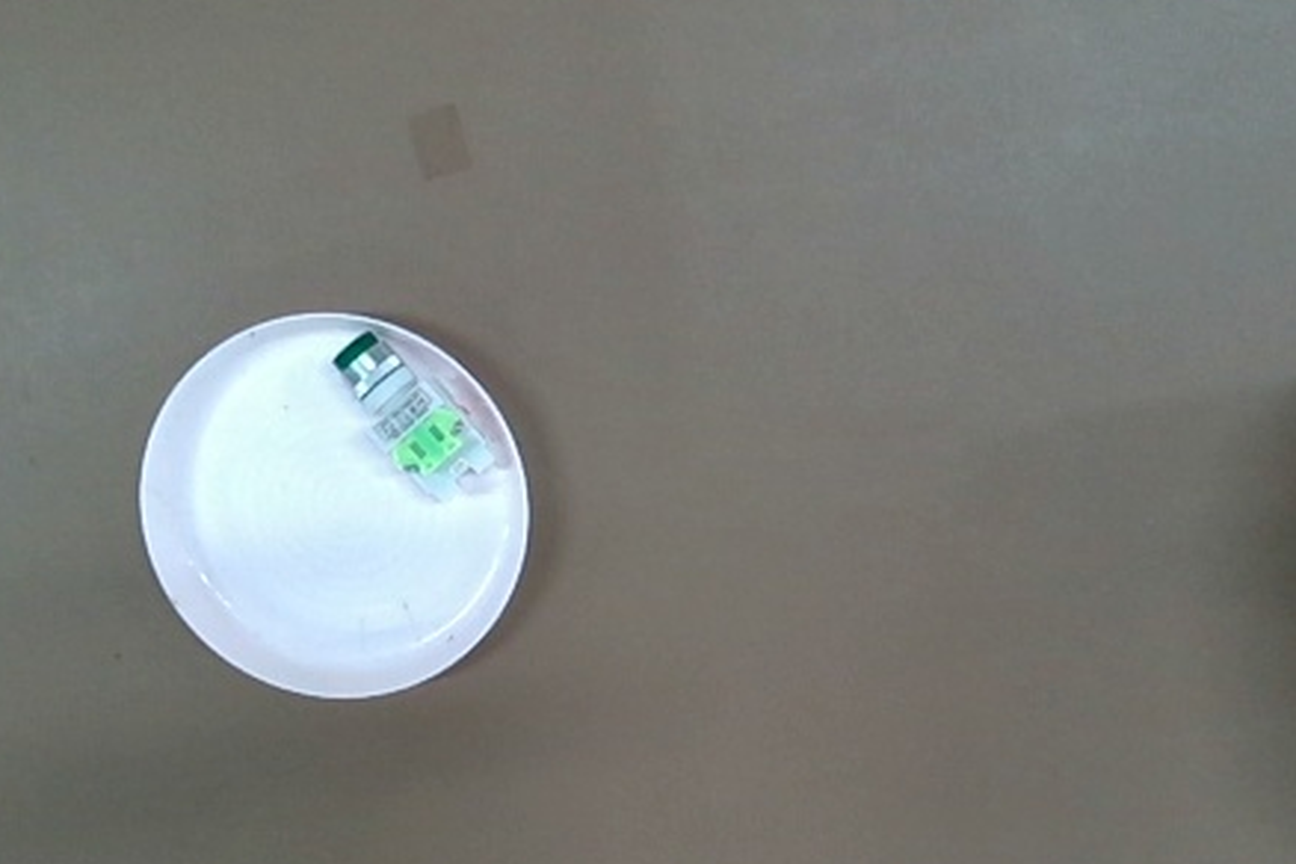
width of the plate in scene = 18 centimeters.
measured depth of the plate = 56 centimeters.
